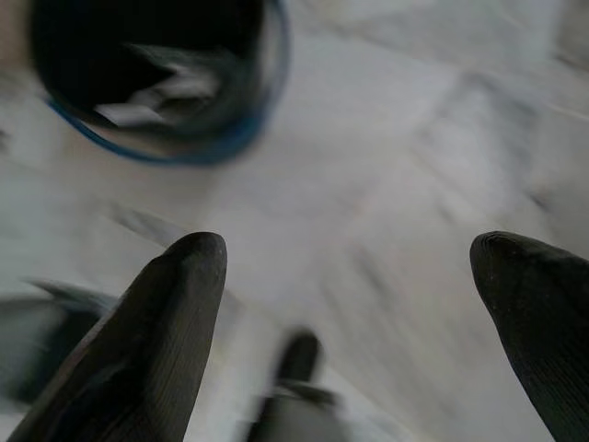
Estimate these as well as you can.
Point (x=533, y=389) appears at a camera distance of 8 centimeters.
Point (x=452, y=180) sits 69 centimeters from the camera.
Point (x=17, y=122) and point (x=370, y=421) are 95 centimeters apart.
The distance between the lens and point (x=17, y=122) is 83 centimeters.
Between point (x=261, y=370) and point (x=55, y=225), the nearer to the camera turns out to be point (x=261, y=370).
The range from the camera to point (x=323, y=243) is 68 centimeters.
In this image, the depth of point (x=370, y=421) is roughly 63 centimeters.
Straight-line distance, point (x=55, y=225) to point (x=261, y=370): 51 centimeters.
